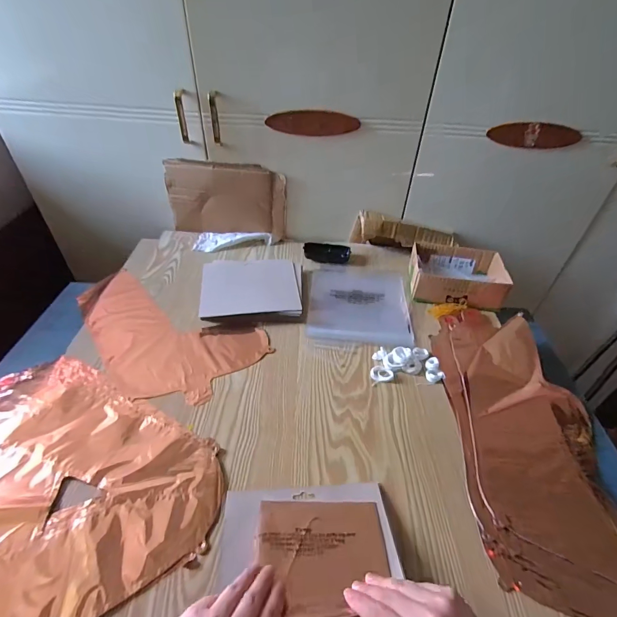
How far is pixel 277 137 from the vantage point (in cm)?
76.4

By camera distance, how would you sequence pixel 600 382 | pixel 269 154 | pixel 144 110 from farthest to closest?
pixel 600 382, pixel 144 110, pixel 269 154

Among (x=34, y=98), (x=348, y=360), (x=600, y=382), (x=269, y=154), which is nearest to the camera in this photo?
(x=348, y=360)

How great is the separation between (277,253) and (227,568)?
636mm

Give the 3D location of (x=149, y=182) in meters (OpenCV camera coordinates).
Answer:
(-0.492, -0.389, 1.095)

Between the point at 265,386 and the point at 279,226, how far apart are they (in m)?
0.467

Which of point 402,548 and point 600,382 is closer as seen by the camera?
point 402,548

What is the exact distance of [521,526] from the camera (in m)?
0.435

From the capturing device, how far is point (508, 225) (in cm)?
102.4

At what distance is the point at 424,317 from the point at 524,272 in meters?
0.562

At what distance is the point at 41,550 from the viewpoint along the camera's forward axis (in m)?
0.396

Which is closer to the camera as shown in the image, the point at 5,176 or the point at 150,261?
the point at 150,261

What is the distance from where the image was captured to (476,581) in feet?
1.293

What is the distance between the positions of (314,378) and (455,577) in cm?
30.8

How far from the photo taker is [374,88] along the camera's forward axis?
1.006 meters

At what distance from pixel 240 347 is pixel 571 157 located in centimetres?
88.6

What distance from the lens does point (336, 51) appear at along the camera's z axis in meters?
0.972

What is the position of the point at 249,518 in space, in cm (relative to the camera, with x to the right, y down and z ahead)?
(-6.9, 24.5, 41.1)

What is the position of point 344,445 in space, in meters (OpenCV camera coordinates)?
(0.051, 0.196, 0.505)

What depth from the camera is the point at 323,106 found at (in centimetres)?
106.3

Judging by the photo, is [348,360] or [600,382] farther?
[600,382]

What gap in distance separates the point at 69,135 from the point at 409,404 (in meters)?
1.061

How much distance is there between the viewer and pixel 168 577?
1.258 feet
